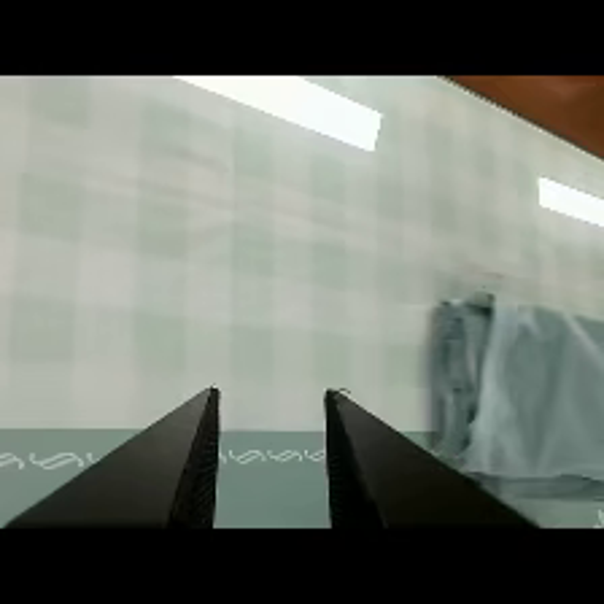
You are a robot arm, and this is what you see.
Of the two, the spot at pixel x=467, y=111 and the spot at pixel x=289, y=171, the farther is the spot at pixel x=467, y=111.
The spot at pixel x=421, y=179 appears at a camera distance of 633mm.
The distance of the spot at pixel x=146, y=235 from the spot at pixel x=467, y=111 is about 421mm.
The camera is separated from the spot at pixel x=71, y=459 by 388mm.
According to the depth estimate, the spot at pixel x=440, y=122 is 666mm from the camera.
